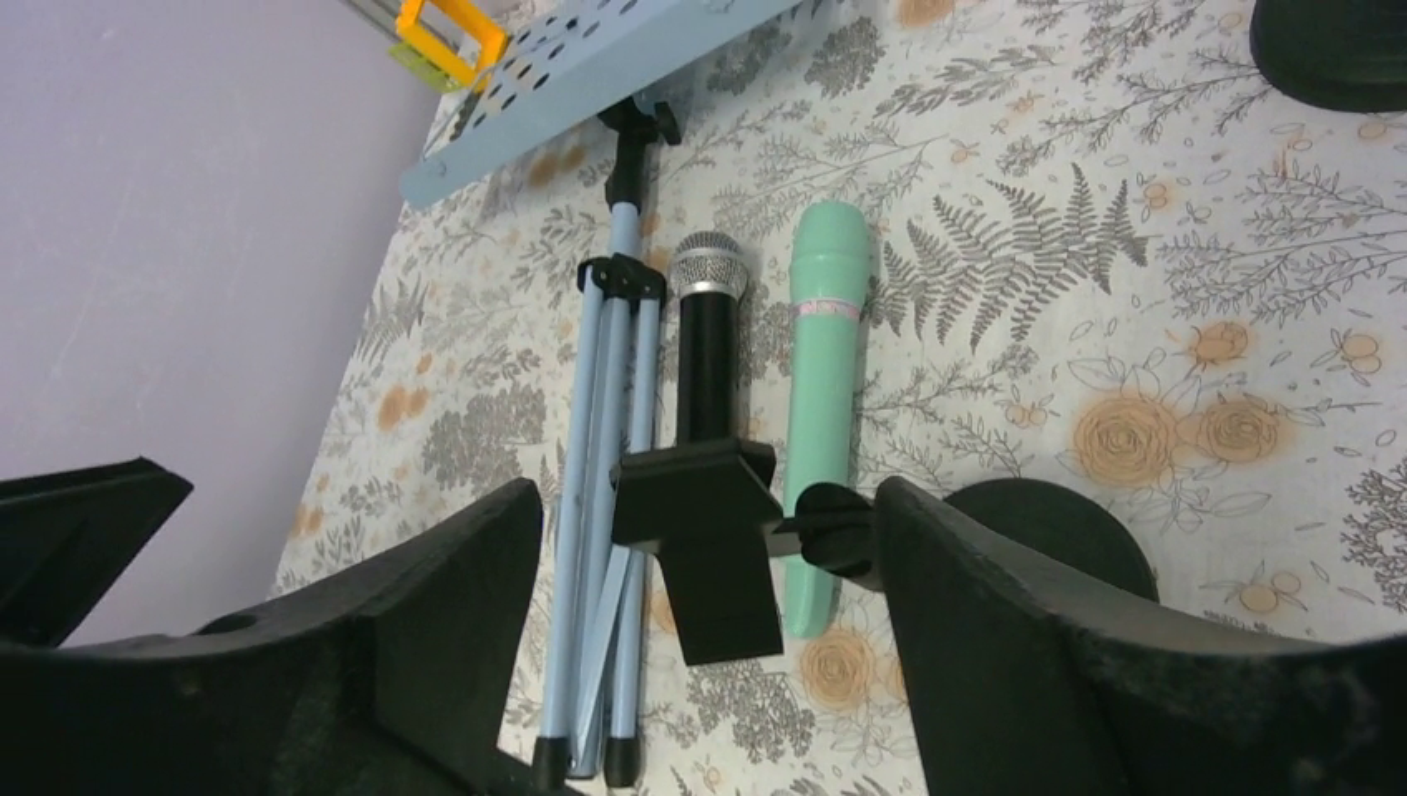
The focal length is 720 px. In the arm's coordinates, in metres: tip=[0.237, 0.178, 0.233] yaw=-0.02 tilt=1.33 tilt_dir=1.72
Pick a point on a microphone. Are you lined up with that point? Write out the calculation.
Microphone: pixel (705, 266)
Spot straight below the gripper: (706, 494)
Offset right in the image ~ -0.129 m
Offset up in the image ~ 0.207 m
Image right, in the arm's axes = (cos(yaw), sin(yaw)) = (cos(-0.02), sin(-0.02)) = (1.000, -0.020)
Image up, in the arm's axes = (-sin(yaw), cos(yaw)) = (0.020, 1.000)
Move = offset right * image right + offset up * image up = -0.129 * (1.000, -0.020) + 0.207 * (0.020, 1.000) = (-0.125, 0.210) m
Goal = tip + move = (0.237, 0.178) + (-0.125, 0.210) = (0.112, 0.388) m
Distance to move = sqrt((-0.125)**2 + 0.210**2) = 0.244 m
Lined up (within 0.02 m)? 0.244 >= 0.02, so no
